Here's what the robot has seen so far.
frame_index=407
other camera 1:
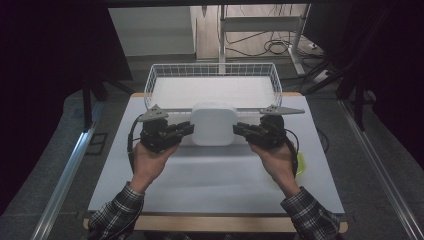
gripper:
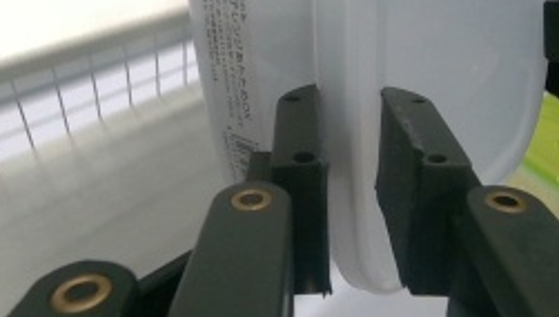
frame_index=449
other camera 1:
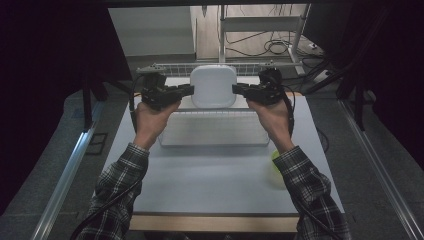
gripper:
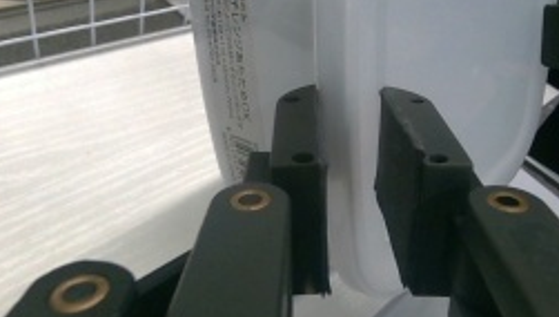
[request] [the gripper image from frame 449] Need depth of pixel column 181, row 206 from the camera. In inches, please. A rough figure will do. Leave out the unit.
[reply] 17
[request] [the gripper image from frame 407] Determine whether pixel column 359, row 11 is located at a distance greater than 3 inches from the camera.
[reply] yes
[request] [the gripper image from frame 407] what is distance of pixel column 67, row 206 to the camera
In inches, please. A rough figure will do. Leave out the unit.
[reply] 13
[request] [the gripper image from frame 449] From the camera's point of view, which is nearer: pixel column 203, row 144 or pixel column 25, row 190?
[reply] pixel column 25, row 190
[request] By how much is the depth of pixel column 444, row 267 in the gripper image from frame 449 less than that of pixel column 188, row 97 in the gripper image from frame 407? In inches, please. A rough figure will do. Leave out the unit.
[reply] 13
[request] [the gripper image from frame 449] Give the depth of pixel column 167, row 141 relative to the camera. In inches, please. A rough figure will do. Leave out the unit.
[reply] 19
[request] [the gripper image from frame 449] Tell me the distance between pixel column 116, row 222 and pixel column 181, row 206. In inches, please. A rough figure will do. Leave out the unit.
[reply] 2
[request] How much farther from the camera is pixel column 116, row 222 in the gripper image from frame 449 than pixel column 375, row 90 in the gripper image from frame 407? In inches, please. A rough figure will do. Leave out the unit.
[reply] 11
